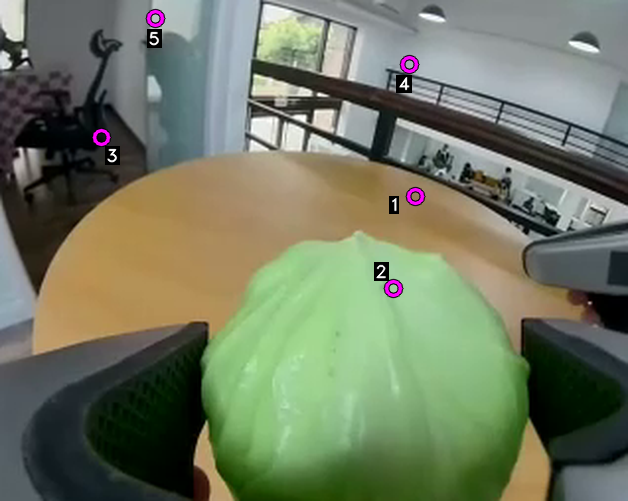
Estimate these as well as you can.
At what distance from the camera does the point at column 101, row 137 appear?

The point at column 101, row 137 lies at roughly 1.76 m from the camera.

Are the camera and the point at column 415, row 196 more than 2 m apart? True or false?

false

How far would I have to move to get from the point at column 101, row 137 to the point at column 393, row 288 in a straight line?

distance from the point at column 101, row 137 to the point at column 393, row 288 is roughly 2.35 m

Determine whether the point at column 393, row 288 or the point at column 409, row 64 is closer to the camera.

Looking at the point at column 393, row 288 and the point at column 409, row 64, the camera sits closer to the point at column 393, row 288.

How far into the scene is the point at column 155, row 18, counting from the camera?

The distance between the camera and the point at column 155, row 18 comes out to 1.35 m.

